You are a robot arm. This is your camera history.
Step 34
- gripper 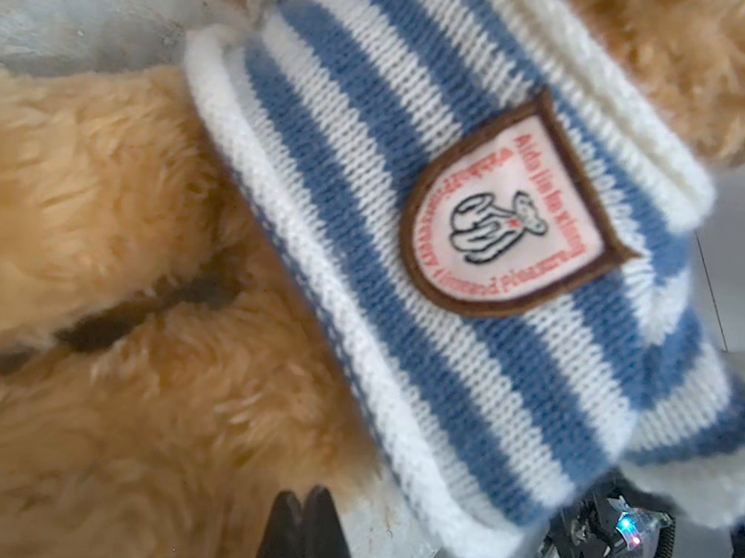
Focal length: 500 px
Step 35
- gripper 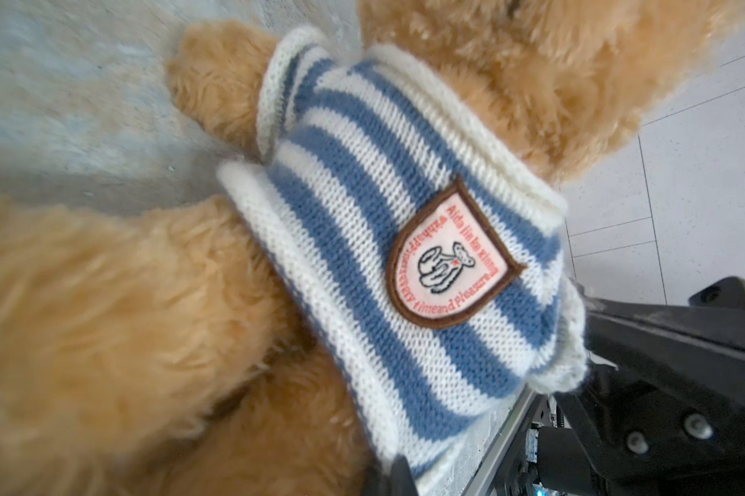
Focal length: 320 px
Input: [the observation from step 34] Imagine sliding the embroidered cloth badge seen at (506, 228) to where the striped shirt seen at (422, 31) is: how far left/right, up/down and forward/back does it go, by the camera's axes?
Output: 14 mm to the left, 35 mm up, 5 mm forward
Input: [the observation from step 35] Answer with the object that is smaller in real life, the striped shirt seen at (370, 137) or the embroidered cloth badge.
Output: the embroidered cloth badge
